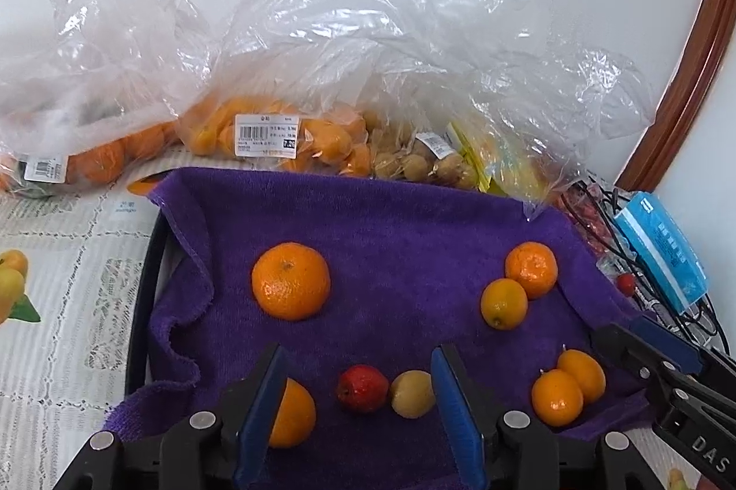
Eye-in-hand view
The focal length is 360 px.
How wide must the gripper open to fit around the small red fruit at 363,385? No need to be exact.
Close to 24 mm.

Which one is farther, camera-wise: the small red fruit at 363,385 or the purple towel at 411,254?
The purple towel is more distant.

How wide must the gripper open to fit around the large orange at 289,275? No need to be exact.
roughly 42 mm

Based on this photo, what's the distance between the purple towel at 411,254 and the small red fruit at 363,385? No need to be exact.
I get 124 mm.

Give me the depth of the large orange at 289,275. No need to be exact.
Depth: 179 mm.

